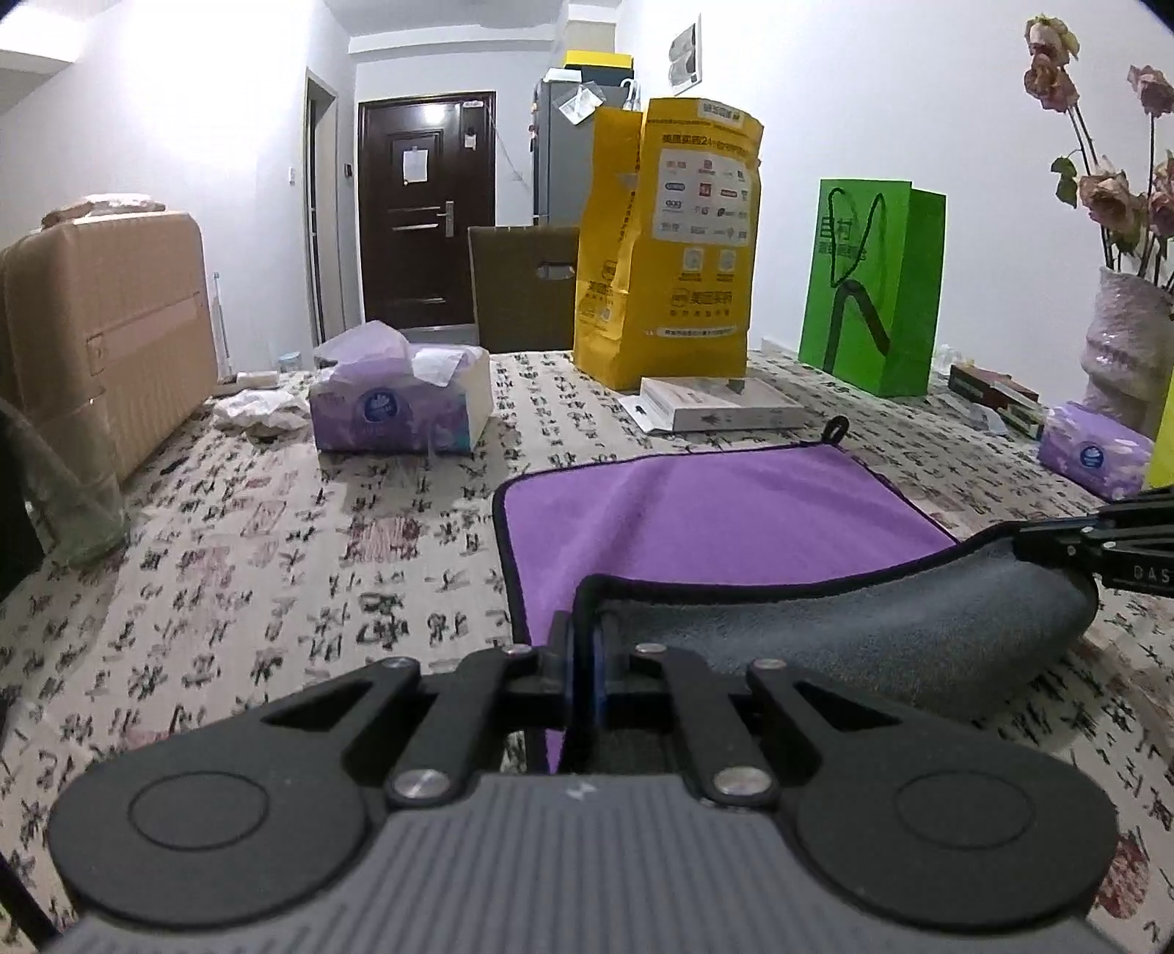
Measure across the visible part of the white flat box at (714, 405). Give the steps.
Real span ≈ 15.3 cm
Opposite edges: (640, 405), (801, 405)
Apparent span = 801 − 640 = 161 px
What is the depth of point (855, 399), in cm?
58.2
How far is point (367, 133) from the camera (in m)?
3.676
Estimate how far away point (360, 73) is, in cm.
337.9
